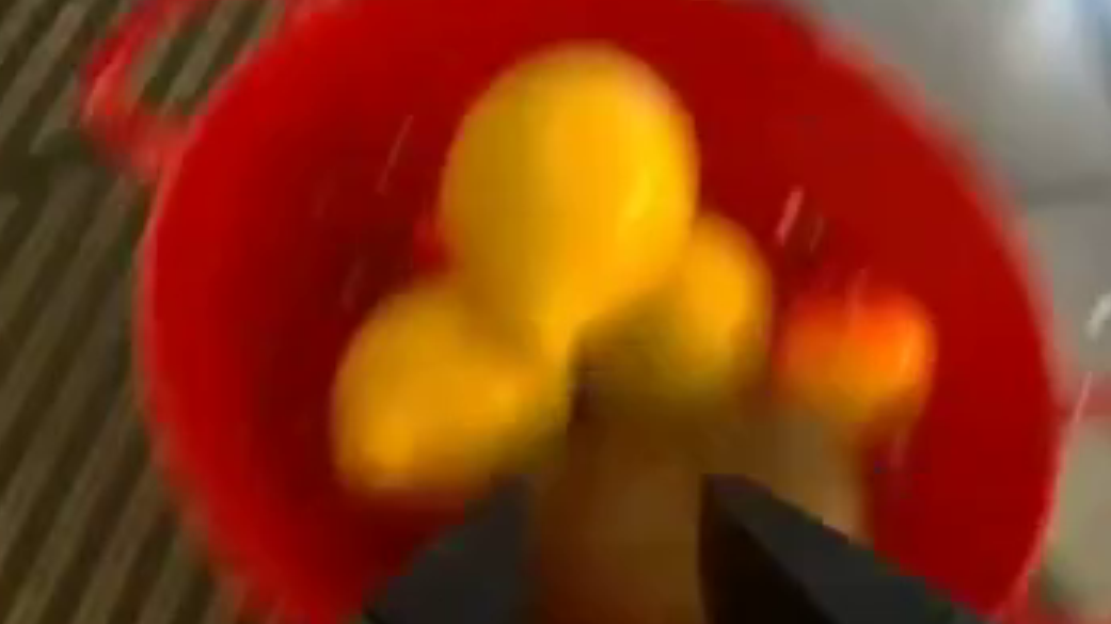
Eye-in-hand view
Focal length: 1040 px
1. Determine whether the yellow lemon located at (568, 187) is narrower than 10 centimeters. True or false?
True.
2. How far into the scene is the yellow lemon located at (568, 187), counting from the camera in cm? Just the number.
16.2
